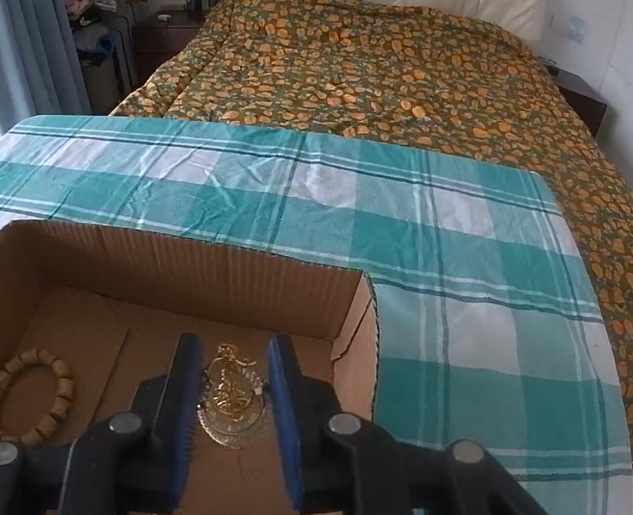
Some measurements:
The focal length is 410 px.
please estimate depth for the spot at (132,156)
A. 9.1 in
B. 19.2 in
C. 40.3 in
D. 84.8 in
B.
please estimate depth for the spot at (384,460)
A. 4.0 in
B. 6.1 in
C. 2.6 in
C.
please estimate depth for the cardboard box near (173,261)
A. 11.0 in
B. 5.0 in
A.
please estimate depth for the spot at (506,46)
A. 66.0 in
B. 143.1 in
A.
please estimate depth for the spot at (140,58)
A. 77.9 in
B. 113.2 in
A.
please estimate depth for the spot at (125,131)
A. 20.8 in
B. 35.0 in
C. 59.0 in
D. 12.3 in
A.
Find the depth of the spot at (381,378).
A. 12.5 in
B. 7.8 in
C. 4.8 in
A.
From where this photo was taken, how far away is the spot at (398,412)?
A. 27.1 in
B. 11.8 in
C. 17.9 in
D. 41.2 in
B.
